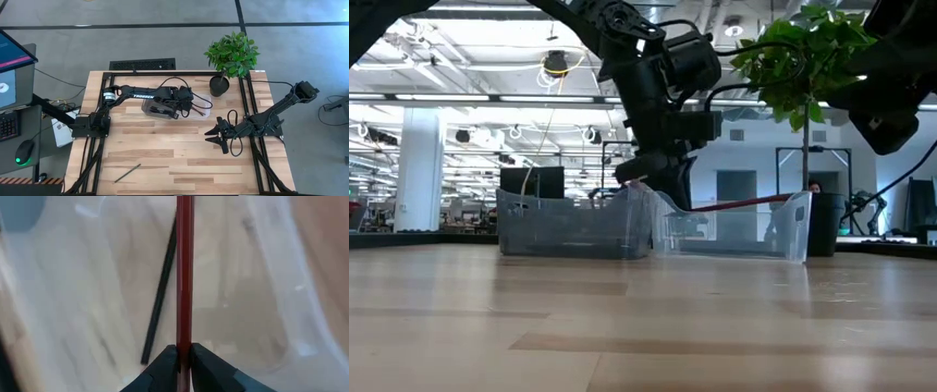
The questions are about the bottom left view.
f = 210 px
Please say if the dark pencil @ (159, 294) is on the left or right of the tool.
left

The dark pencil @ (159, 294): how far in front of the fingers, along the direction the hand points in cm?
roughly 7.1 cm

